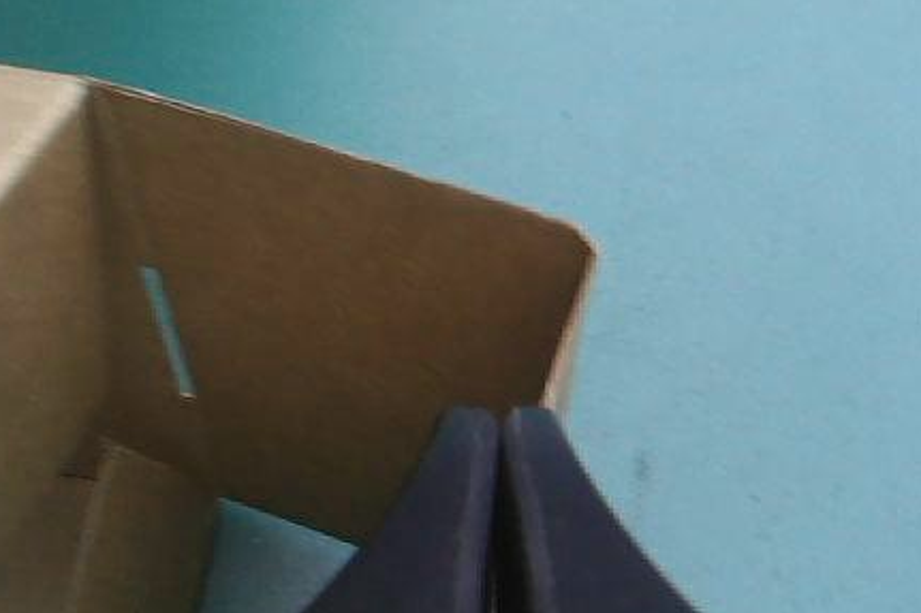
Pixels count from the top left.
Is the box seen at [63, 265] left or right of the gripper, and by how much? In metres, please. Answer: 0.090 left
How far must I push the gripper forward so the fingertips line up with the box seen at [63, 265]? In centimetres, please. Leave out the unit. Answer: 10.0
